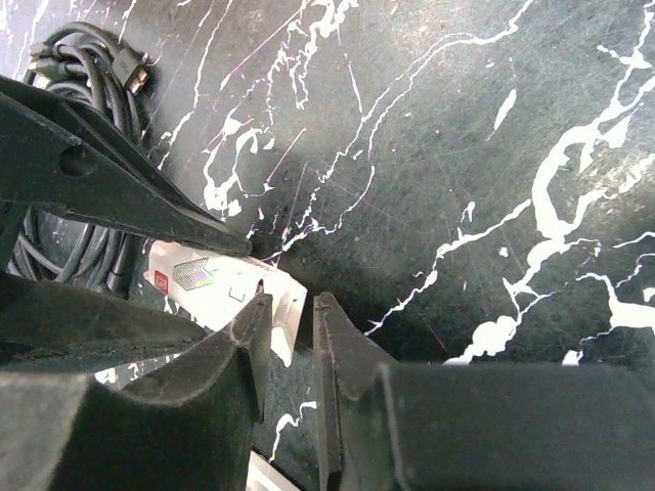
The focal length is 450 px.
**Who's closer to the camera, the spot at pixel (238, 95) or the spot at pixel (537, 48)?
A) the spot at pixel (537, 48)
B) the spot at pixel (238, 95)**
A

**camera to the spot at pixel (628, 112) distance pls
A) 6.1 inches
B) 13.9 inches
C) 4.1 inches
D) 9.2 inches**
C

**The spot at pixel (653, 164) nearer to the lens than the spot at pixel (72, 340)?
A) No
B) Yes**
B

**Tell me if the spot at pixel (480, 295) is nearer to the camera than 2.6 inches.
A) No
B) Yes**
A

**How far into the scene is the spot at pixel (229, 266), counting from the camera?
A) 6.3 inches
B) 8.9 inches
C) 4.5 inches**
A

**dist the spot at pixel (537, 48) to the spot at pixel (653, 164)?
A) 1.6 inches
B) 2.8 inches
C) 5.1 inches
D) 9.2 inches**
A

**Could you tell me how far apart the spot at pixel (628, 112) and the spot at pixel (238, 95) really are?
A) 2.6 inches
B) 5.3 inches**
B

